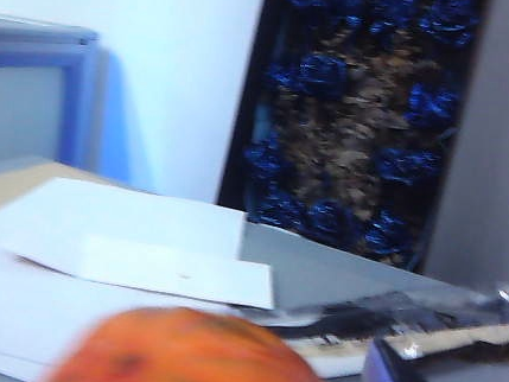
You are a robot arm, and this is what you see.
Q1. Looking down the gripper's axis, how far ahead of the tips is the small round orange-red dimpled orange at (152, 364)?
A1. Approximately 0.010 m.

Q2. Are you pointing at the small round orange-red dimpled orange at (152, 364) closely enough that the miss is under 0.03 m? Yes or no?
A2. Yes.

